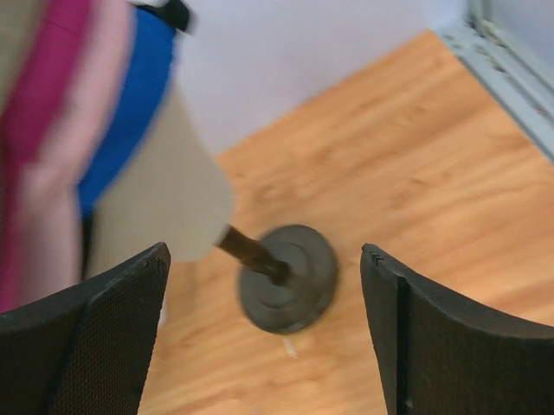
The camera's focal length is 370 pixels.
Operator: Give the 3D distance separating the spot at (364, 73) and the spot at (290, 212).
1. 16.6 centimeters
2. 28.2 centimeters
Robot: 2. 28.2 centimeters
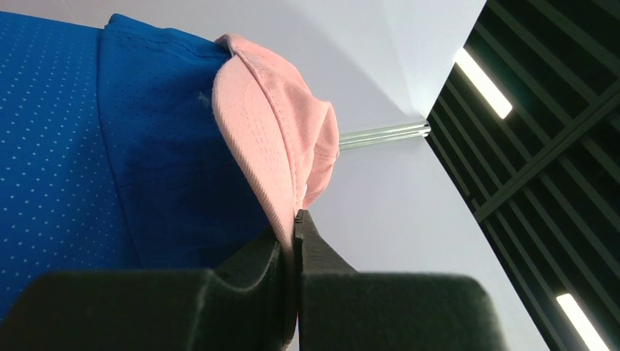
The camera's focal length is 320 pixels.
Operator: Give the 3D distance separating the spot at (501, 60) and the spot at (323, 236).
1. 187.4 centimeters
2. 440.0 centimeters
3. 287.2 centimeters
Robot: 1. 187.4 centimeters
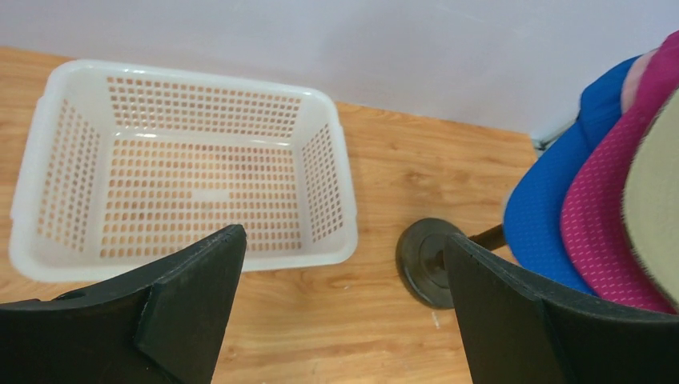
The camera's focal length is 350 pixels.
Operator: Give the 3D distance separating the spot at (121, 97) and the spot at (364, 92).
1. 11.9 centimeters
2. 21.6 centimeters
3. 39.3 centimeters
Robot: 3. 39.3 centimeters
